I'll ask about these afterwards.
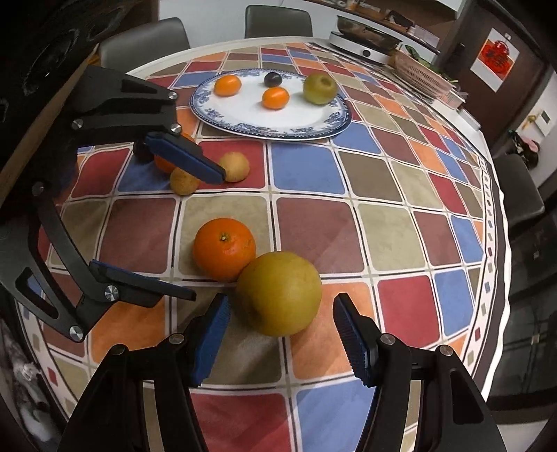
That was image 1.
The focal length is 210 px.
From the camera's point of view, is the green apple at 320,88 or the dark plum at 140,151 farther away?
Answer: green apple
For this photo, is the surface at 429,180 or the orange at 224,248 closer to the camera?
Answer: orange at 224,248
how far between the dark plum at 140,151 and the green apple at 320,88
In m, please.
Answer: 0.226
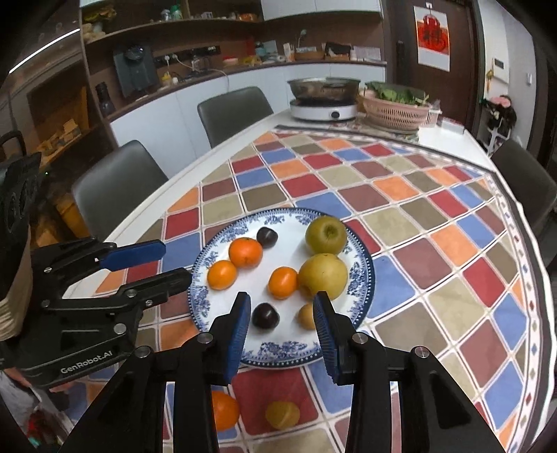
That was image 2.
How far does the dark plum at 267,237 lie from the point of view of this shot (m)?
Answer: 0.267
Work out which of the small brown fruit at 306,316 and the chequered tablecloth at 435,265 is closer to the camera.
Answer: small brown fruit
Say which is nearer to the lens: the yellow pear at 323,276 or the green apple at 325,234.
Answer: yellow pear
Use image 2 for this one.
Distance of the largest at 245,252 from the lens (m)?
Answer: 0.238
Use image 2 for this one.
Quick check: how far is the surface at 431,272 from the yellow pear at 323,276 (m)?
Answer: 0.150
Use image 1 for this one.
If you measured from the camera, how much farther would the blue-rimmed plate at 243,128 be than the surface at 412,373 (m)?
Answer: 0.135
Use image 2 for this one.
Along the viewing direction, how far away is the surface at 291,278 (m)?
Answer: 0.214
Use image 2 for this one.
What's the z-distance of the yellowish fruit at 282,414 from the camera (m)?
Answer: 0.128
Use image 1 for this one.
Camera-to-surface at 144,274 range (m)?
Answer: 0.131
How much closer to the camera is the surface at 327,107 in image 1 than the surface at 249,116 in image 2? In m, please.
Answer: 0.573
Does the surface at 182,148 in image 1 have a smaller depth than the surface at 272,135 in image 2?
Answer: Yes
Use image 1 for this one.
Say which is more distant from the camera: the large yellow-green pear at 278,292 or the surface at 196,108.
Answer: surface at 196,108
